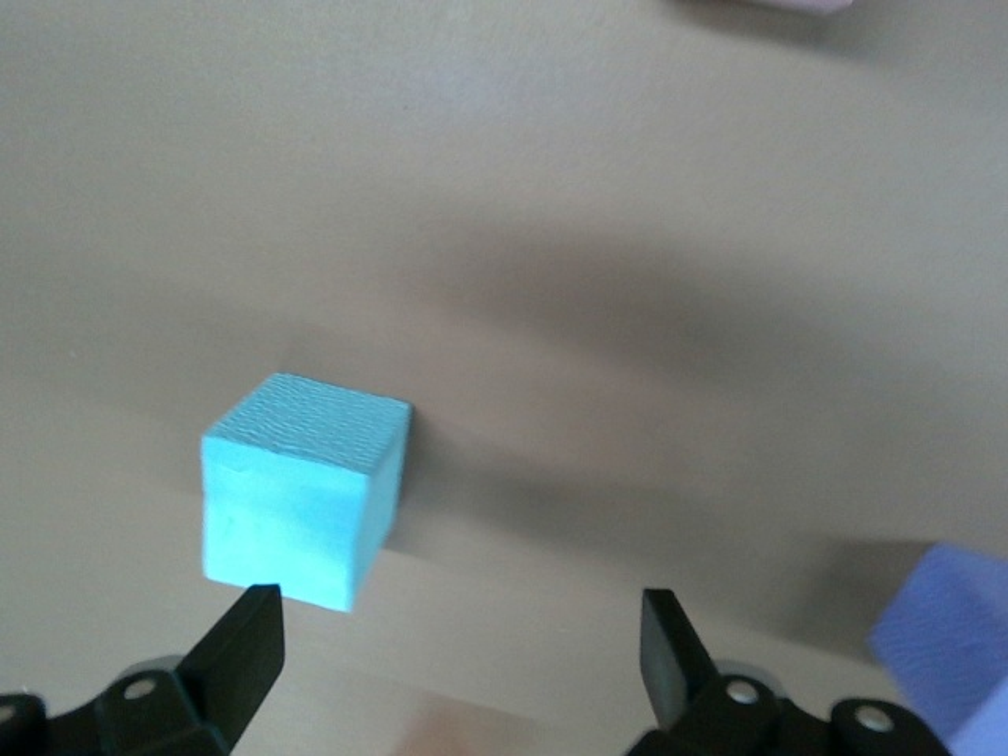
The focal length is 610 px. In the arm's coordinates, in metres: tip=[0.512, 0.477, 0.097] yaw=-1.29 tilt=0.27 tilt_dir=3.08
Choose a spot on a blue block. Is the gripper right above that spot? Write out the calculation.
Blue block: pixel (303, 463)
Going straight down, the gripper lands at: (502, 430)
Offset right in the picture ≈ -0.064 m
Offset up in the picture ≈ 0.014 m (measured in the arm's xy plane; from this camera angle, the point appears below the landing spot)
Picture right, in the arm's axes = (cos(yaw), sin(yaw)) = (cos(-1.29), sin(-1.29)) = (0.277, -0.961)
Picture up, in the arm's axes = (-sin(yaw), cos(yaw)) = (0.961, 0.277)
Move = offset right * picture right + offset up * picture up = -0.064 * (0.277, -0.961) + 0.014 * (0.961, 0.277) = (-0.004, 0.065) m
New position = tip + move = (0.512, 0.477) + (-0.004, 0.065) = (0.508, 0.542) m
Length of the move = sqrt((-0.004)^2 + 0.065^2) = 0.065 m
Lined up (within 0.02 m)? 0.065 >= 0.02, so no
